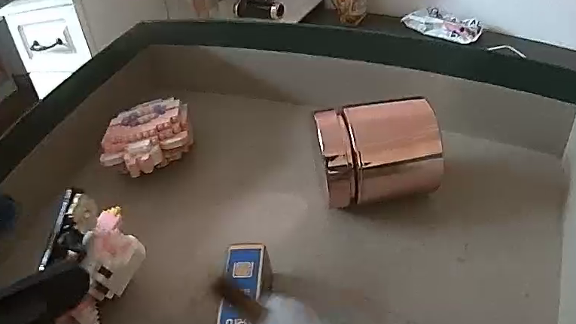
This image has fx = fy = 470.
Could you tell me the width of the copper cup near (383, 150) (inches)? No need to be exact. About 2 inches across.
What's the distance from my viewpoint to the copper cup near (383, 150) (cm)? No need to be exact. Somewhere near 19 centimetres.
